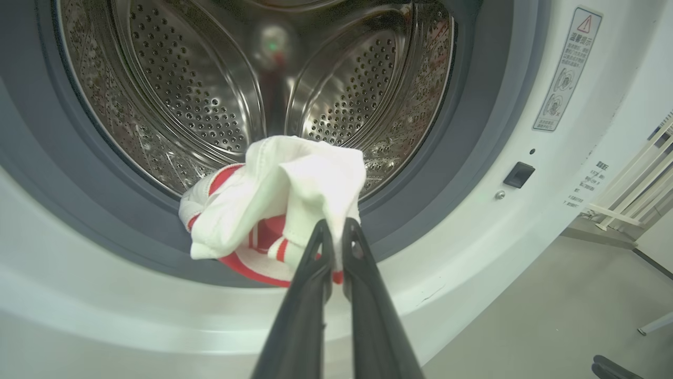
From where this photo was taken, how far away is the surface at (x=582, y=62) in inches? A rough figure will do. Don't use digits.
Seven inches
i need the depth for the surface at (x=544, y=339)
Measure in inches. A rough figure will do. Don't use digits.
Twenty-nine inches
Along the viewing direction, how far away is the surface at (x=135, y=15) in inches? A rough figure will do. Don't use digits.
Fourteen inches
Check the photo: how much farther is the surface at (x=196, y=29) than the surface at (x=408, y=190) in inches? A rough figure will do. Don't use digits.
Six inches
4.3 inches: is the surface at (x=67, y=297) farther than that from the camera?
Yes
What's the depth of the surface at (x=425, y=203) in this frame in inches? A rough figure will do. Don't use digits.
Nine inches
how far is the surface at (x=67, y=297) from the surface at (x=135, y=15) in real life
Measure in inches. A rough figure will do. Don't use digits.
Fifteen inches
